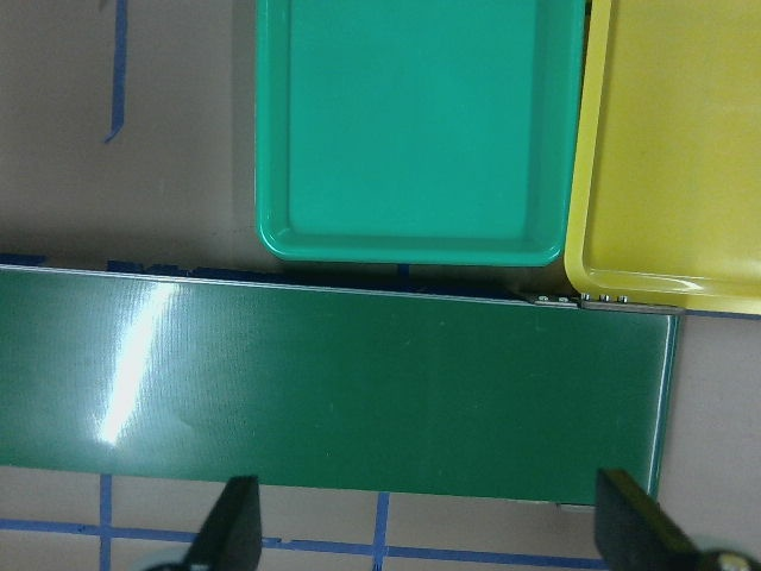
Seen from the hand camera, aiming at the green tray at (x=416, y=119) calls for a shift up.
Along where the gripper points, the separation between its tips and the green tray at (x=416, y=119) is 314 millimeters.
